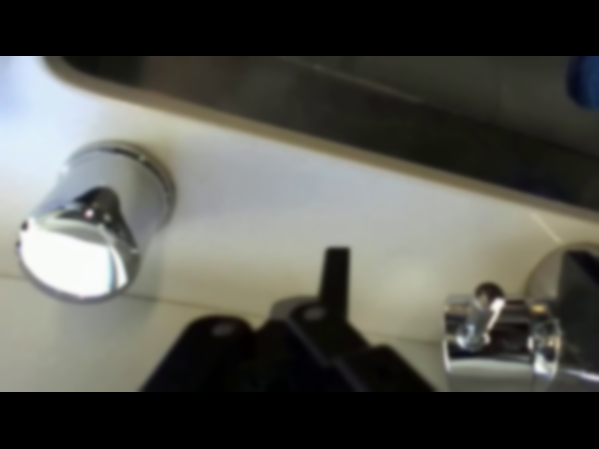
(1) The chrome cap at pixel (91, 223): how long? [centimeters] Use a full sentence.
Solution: Lengthwise, the chrome cap at pixel (91, 223) comes in at around 6.9 cm.
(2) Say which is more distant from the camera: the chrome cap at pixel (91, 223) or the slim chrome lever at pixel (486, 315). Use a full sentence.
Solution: For the chrome cap at pixel (91, 223) versus the slim chrome lever at pixel (486, 315), the deeper object is the slim chrome lever.
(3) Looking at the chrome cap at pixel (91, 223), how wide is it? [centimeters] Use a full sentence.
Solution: A grasp on the chrome cap at pixel (91, 223) requires a jaw opening of about 3.9 cm.
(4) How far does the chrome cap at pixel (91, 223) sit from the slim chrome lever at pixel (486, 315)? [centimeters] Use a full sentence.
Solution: The 3D distance between the slim chrome lever at pixel (486, 315) and the chrome cap at pixel (91, 223) comes to 15.4 cm.
